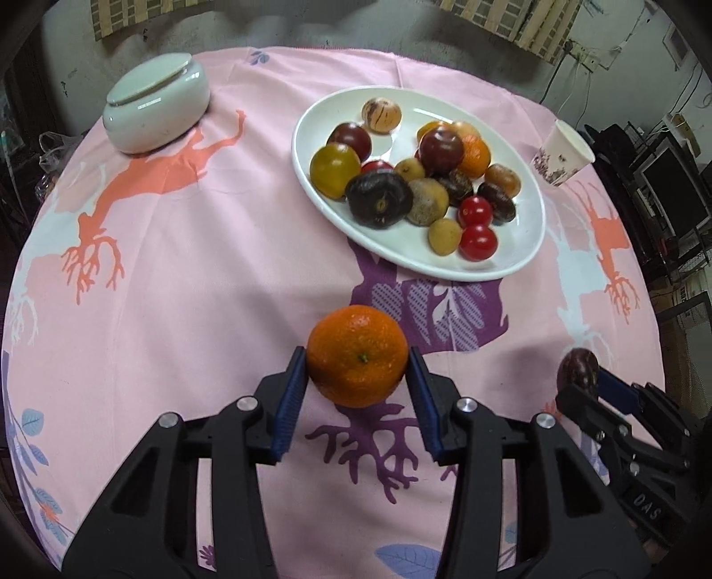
Question: Edge to edge, how wide is the orange at x=357, y=348?
Answer: ~4.1 cm

Question: Find the true width of the dark brown round fruit at x=379, y=196.
Answer: ~4.5 cm

Question: I'd like to know which is nearer the camera: the white oval plate or the orange at x=357, y=348.
Answer: the orange

Question: If I'm looking through this camera, how far away is the dark brown round fruit at x=379, y=196?
Answer: ~18.2 cm

Question: Checking: how far is the paper cup from my camera right now?
Answer: ~23.5 cm

